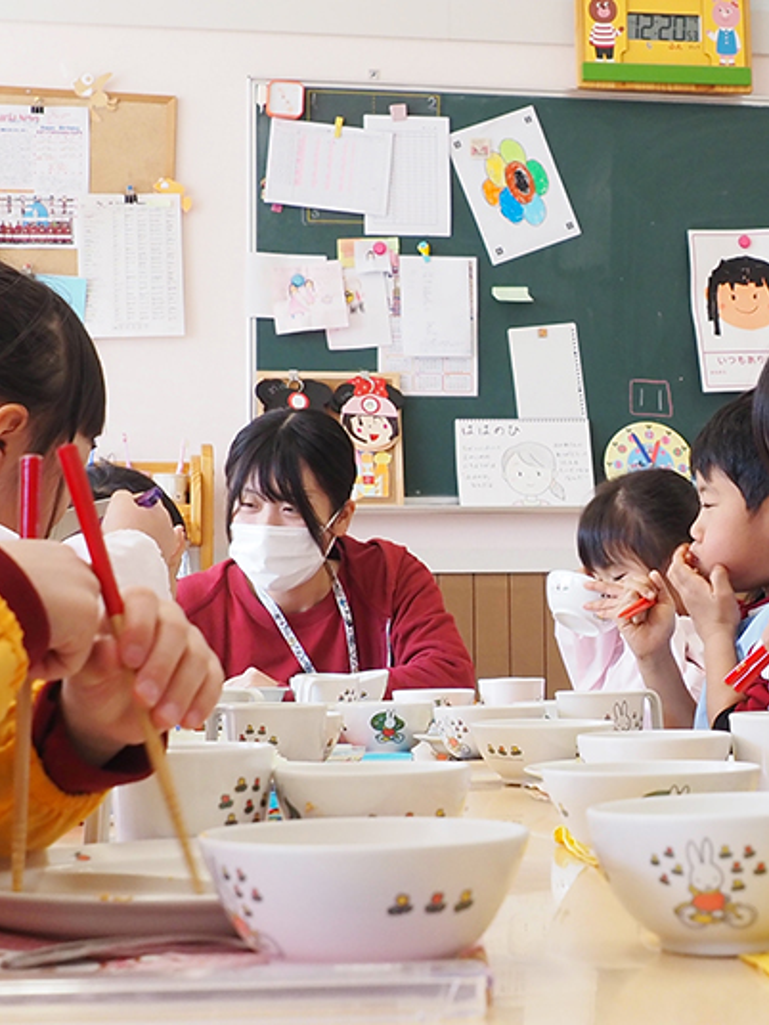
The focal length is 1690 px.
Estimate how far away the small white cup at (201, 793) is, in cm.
91.8
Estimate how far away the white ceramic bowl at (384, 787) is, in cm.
84.2
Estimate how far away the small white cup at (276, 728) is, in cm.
146.0
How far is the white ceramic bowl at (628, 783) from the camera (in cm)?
85.7
